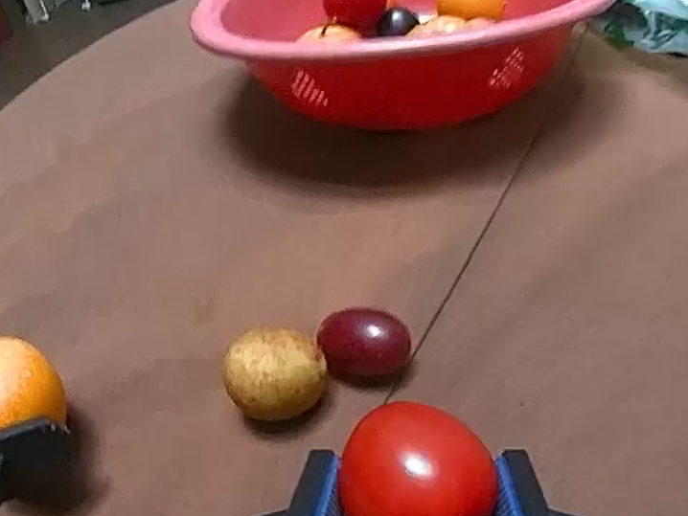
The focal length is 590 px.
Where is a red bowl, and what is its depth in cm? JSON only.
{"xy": [373, 84], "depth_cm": 20.0}
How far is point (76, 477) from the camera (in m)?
0.151
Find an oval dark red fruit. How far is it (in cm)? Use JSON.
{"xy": [362, 343], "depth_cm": 15.4}
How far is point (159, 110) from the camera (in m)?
0.289
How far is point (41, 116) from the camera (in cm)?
32.3
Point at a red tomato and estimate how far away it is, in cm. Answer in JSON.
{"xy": [415, 473], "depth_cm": 10.3}
